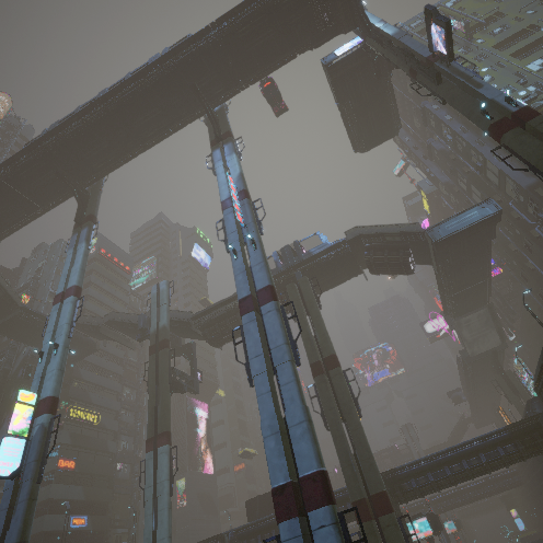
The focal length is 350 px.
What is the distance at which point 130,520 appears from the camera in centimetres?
5090

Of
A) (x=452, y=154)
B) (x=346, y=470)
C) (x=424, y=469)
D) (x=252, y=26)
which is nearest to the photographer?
(x=346, y=470)

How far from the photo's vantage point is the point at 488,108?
59.9 ft

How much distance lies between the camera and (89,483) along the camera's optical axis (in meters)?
47.1

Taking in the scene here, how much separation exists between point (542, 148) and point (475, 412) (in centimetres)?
6676

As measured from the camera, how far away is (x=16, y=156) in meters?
33.5

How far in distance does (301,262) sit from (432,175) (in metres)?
30.5

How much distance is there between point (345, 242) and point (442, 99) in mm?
15333

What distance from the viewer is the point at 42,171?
3426cm

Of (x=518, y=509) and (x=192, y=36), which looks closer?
(x=192, y=36)

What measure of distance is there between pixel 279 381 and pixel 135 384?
55.7m

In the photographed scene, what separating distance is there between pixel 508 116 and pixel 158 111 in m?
27.8

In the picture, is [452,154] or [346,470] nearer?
[346,470]

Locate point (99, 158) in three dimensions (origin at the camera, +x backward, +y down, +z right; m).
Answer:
(-34.33, -11.02, -16.53)

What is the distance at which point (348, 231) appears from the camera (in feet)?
112

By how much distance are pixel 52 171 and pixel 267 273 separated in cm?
2742

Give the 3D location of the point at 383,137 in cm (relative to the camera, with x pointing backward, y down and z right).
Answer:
(-3852, -1523, 1277)

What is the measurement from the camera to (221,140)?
3016cm

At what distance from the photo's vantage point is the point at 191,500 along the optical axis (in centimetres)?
6323

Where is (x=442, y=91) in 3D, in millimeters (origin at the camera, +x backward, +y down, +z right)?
(-20775, -11160, 10625)

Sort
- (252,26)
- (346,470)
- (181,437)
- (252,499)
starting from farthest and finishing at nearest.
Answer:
(181,437) → (252,499) → (252,26) → (346,470)

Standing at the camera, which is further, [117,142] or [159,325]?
[159,325]

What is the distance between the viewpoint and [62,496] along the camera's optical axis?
4319cm
